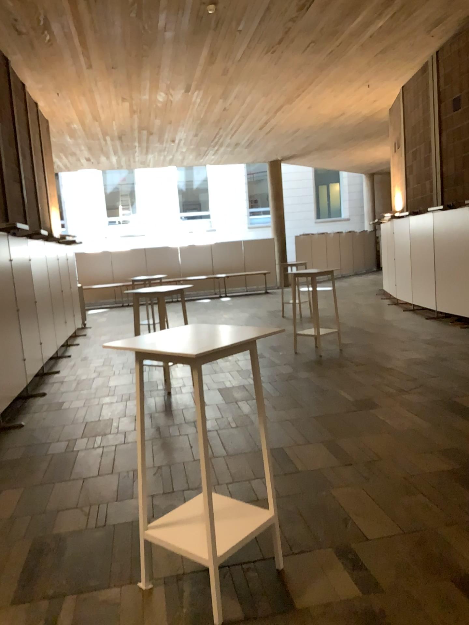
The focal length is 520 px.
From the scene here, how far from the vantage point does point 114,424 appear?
4781 mm

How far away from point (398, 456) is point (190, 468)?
4.83 ft

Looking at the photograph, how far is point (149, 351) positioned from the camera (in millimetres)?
2133

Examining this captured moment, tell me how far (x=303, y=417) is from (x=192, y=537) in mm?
2387

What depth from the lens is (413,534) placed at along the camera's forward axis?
8.96 feet

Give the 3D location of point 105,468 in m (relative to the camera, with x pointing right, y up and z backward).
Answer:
(-0.95, -1.21, -3.88)

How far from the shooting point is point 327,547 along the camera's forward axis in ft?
8.77

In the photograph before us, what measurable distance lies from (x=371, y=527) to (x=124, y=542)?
1.35 metres

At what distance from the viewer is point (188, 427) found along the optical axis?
184 inches

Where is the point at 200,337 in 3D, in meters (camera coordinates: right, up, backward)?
(-0.14, -0.13, -2.24)

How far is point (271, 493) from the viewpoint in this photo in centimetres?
287

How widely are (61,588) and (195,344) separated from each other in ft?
4.67

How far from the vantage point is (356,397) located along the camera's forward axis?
195 inches

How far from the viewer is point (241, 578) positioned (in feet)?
8.11

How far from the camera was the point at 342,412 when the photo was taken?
4.63 metres

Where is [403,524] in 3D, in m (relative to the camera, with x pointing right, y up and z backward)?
(0.91, -1.18, -2.82)
